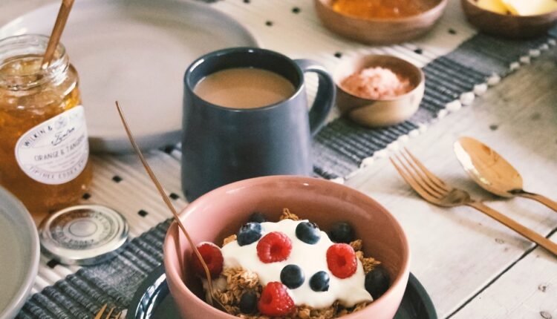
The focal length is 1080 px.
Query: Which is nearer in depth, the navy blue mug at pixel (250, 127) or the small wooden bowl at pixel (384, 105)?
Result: The navy blue mug
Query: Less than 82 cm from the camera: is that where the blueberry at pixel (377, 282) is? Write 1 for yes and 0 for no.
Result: 1
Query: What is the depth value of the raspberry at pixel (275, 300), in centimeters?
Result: About 63.6 cm
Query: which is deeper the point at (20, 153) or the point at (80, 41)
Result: The point at (80, 41)
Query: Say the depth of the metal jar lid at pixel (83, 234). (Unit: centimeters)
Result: About 76.2 cm
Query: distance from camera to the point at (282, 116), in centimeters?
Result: About 74.2 cm
